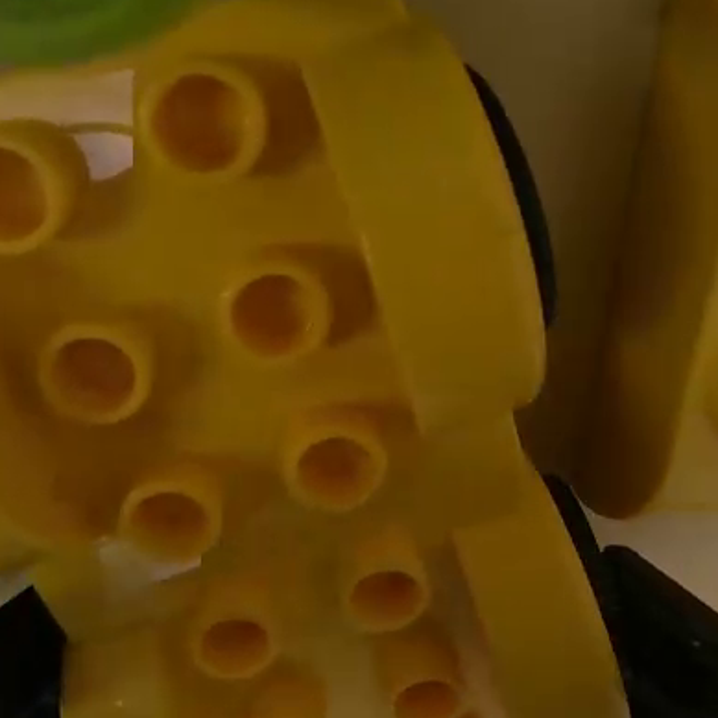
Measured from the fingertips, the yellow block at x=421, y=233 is 6.0cm away.
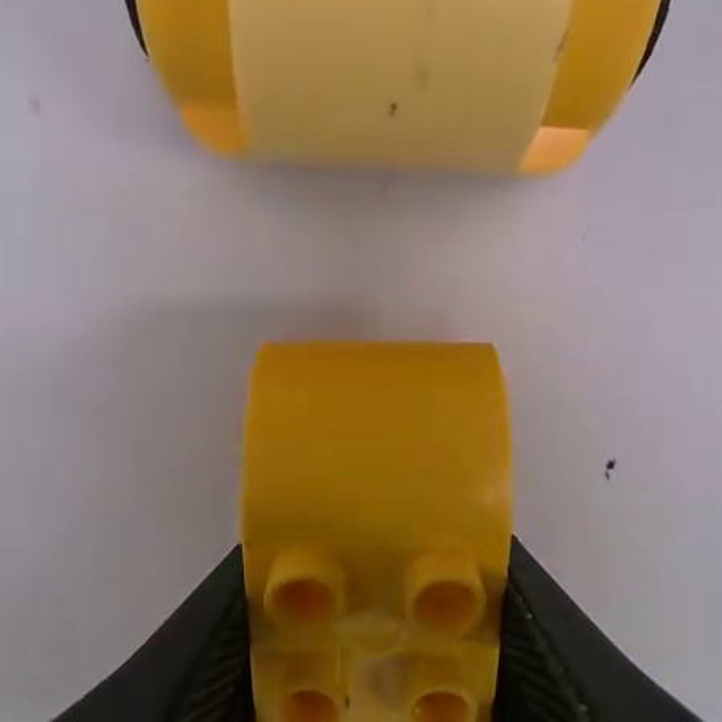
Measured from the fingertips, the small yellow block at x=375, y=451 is 3.0cm away.
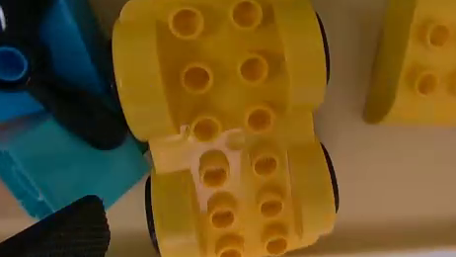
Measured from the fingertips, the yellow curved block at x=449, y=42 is 7.8cm away.
